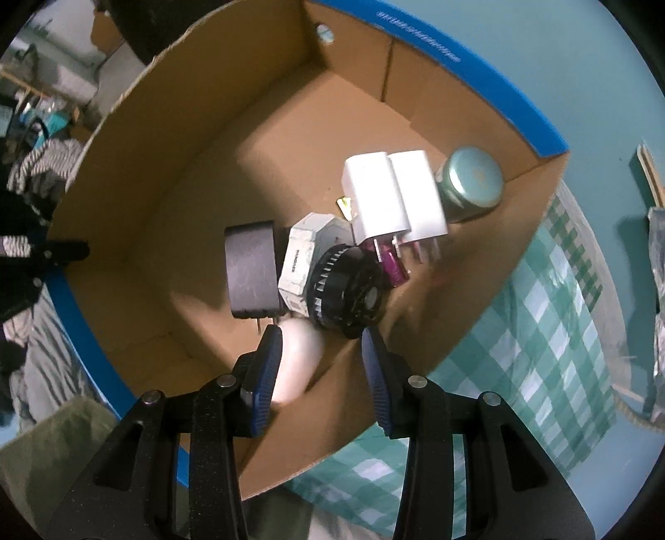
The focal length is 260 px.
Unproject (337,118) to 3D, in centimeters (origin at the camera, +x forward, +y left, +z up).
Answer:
(20.0, -1.3, 13.3)

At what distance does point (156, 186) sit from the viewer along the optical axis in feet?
0.619

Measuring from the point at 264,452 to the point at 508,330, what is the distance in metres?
0.234

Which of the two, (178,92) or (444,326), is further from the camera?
(178,92)

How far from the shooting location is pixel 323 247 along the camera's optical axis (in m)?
0.157

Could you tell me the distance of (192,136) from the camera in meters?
0.181

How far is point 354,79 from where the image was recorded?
19.1cm

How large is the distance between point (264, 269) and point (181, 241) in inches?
4.27

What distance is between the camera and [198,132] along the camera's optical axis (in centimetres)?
18.2

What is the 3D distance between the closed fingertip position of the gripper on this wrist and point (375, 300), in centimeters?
5.1

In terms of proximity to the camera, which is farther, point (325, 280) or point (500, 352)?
point (500, 352)

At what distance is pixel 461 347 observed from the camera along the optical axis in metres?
0.195

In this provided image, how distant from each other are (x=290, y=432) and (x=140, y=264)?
214mm

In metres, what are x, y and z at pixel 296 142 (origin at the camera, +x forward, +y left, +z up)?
(0.203, 0.022, 0.109)

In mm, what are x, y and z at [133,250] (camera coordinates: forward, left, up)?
(214, 196, 19)

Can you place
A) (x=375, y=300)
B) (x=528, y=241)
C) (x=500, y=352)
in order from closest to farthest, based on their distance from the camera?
(x=528, y=241), (x=375, y=300), (x=500, y=352)

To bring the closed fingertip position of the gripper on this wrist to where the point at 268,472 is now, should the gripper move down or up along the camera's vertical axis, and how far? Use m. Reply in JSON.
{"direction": "down", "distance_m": 0.081}

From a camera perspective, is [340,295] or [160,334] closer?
[340,295]

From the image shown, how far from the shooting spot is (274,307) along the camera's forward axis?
16.4 centimetres

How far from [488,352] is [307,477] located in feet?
0.734

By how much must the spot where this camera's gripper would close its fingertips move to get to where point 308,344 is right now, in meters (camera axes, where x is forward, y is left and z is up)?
(0.044, 0.011, -0.016)

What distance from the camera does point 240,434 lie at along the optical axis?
0.064m

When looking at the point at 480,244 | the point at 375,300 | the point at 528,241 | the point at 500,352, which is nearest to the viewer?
the point at 528,241

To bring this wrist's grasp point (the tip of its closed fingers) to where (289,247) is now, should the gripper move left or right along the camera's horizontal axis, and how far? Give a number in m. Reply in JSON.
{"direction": "left", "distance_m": 0.021}

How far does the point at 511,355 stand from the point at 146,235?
15.09 inches

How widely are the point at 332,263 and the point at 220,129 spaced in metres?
0.172

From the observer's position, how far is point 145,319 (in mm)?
196
